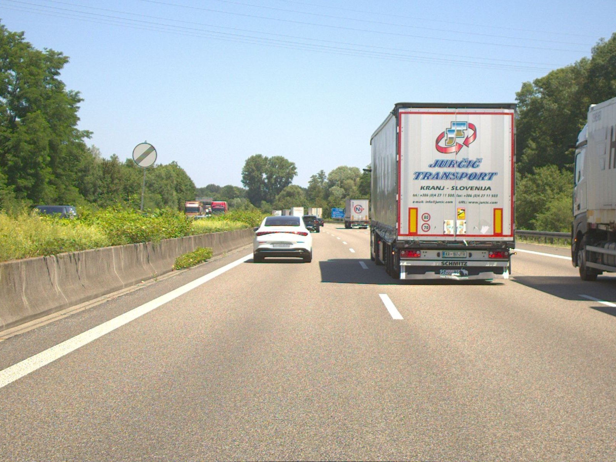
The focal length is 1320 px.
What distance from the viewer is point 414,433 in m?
9.24

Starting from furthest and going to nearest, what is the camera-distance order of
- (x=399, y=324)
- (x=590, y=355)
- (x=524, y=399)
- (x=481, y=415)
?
(x=399, y=324) → (x=590, y=355) → (x=524, y=399) → (x=481, y=415)

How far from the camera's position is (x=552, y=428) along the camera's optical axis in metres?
9.34

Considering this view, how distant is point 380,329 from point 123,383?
20.8 ft

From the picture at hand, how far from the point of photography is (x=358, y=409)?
10.3m

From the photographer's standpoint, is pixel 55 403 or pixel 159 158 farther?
pixel 159 158

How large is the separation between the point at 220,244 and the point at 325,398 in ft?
118

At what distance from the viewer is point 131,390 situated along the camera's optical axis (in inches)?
448

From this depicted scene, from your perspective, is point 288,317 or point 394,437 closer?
point 394,437

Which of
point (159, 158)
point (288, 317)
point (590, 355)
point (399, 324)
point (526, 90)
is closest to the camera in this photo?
point (590, 355)

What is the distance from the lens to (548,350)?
15.0 m

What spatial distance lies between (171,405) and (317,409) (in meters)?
1.17

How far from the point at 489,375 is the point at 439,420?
9.32 ft

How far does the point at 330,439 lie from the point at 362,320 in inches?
400

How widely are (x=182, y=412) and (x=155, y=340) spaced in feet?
19.2

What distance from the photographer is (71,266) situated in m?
21.3

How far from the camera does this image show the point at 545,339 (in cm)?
1618

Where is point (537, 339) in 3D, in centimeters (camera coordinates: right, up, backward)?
(283, -133, -1624)

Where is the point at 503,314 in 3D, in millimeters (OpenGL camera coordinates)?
(2985, -1275, -20142)

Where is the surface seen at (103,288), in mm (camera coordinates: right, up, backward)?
(-3641, -1024, -23551)

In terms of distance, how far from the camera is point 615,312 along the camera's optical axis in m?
20.9

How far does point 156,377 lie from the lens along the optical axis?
40.5 feet

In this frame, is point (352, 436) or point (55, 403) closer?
point (352, 436)
